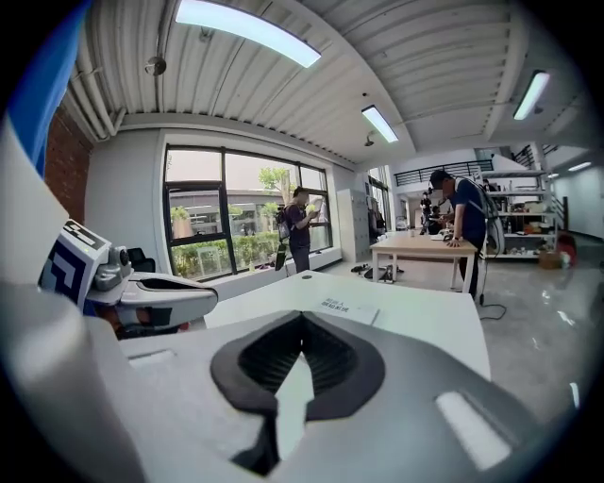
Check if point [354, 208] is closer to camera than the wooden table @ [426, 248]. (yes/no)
no
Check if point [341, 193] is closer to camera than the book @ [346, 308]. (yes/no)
no
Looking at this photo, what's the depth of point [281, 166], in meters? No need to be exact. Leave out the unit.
2.90
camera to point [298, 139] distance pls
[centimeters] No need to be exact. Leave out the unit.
258
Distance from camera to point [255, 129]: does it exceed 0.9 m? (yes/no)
yes
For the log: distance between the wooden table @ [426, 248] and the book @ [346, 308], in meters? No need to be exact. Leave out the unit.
1.16
